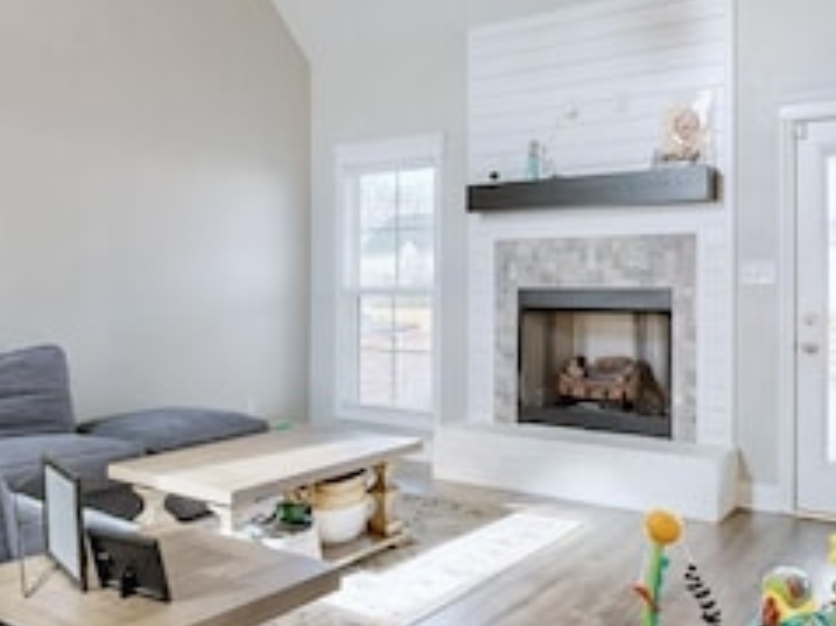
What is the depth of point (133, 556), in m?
1.665
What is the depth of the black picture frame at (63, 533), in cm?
170.0
